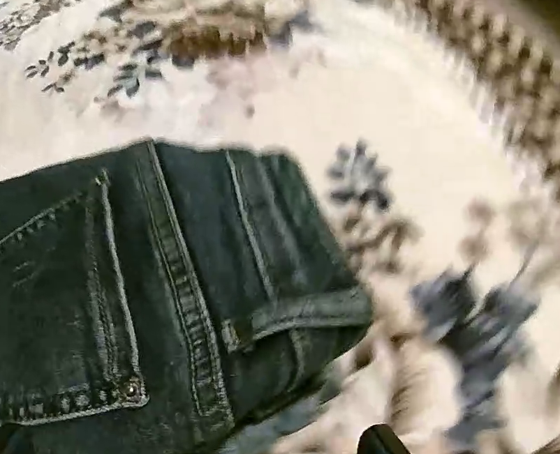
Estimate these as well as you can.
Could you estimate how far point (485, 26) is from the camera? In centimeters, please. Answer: 28.6cm
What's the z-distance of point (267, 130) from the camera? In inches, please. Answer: 9.9in
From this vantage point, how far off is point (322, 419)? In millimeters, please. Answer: 170mm
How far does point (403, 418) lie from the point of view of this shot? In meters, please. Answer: 0.167m
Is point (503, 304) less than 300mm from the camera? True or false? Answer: true
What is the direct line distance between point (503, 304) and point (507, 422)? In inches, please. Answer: 2.2in
